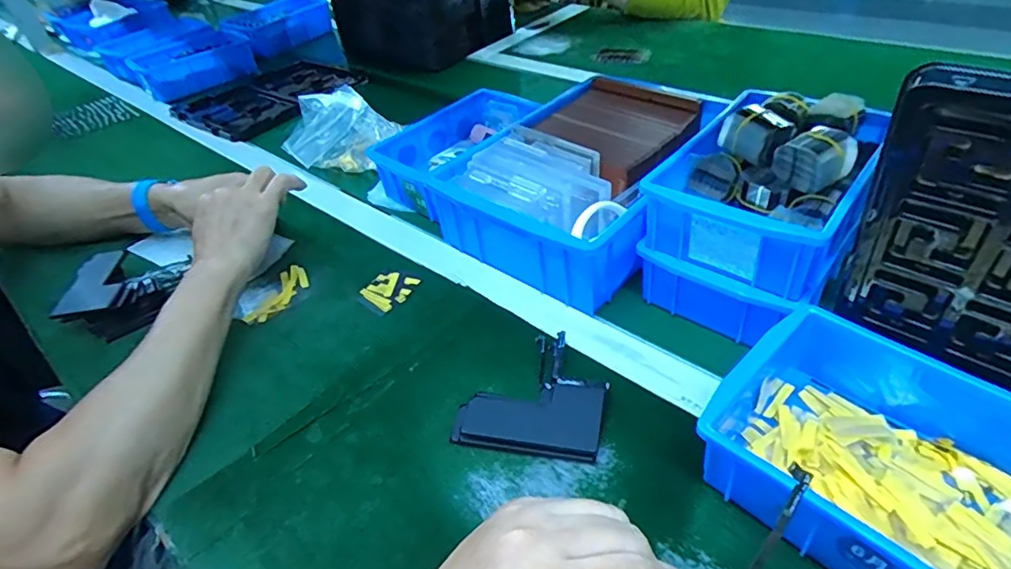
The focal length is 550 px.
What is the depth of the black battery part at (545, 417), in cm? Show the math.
Edge pixels: (458, 409), (604, 409)
Actual size ≈ 11.0 cm
Apparent size = 604 − 458 = 146 px
Distance = focal length × actual size ÷ apparent size = 550 × 11.0 ÷ 146 = 41.4 cm
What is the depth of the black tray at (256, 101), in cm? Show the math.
Edge pixels: (170, 111), (367, 79)
Actual size ≈ 34.3 cm
Apparent size = √((367 − 170)² + (111 − 79)²) = 200 px
Distance = focal length × actual size ÷ apparent size = 550 × 34.3 ÷ 200 = 94.3 cm
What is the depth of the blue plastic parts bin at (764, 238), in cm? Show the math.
Edge pixels: (644, 178), (846, 245)
Actual size ≈ 16.7 cm
Apparent size = √((846 − 644)² + (245 − 178)²) = 213 px
Distance = focal length × actual size ÷ apparent size = 550 × 16.7 ÷ 213 = 43.1 cm
